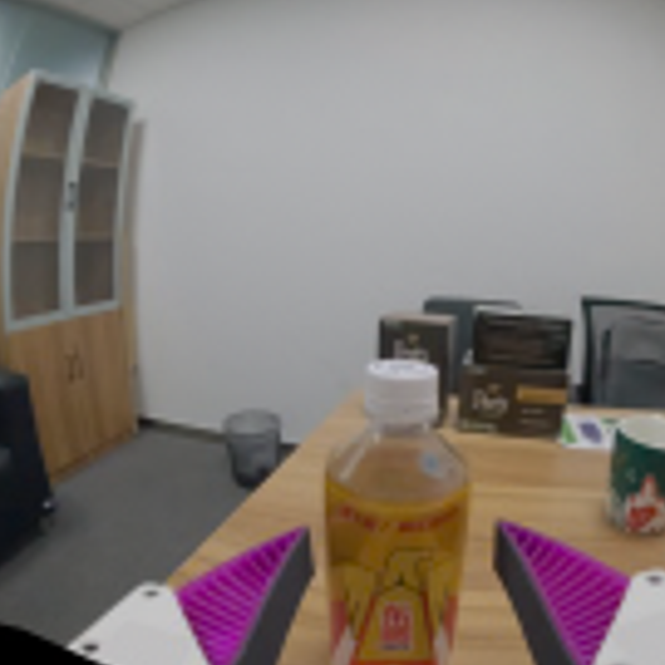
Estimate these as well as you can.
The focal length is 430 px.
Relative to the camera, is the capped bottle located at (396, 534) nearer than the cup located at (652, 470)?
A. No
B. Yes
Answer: B. Yes
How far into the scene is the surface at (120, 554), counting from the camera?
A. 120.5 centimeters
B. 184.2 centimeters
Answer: A. 120.5 centimeters
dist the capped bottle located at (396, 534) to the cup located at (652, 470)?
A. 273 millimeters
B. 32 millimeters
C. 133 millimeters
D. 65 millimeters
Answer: A. 273 millimeters
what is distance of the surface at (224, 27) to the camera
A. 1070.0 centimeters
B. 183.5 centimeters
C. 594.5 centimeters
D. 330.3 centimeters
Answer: B. 183.5 centimeters
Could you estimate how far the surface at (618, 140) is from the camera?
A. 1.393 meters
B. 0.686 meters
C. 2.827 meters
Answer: A. 1.393 meters
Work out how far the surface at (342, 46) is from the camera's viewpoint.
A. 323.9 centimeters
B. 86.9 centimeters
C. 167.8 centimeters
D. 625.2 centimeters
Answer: C. 167.8 centimeters
